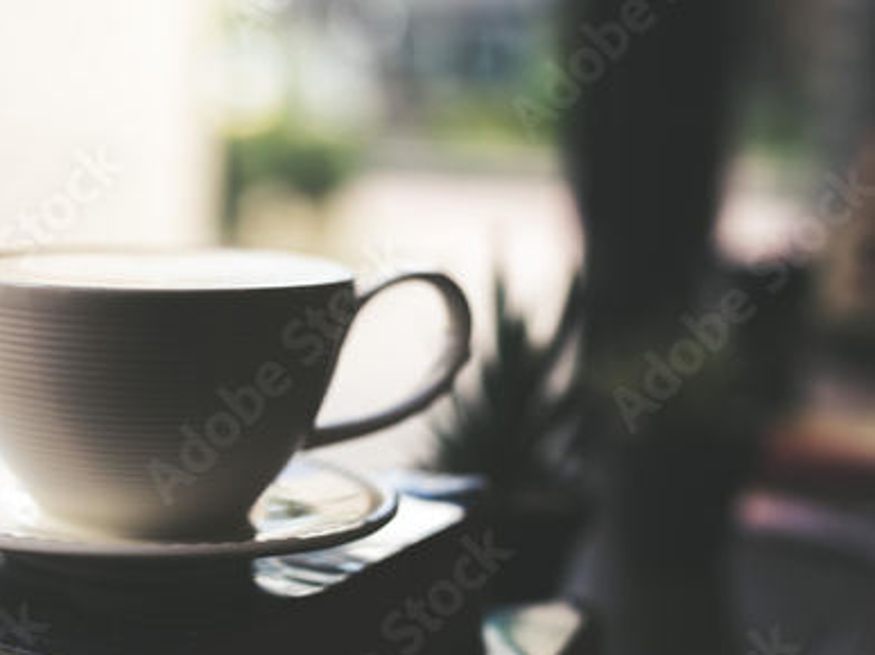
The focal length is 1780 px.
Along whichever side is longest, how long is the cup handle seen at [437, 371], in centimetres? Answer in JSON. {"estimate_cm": 6.4}
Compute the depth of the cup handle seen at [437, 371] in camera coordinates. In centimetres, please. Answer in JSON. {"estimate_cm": 51.8}
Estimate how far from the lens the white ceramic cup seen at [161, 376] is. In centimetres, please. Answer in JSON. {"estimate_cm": 43.7}
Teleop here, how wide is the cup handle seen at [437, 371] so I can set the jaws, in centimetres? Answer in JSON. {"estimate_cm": 3.6}
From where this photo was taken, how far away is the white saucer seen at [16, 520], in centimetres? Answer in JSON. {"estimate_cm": 46.4}
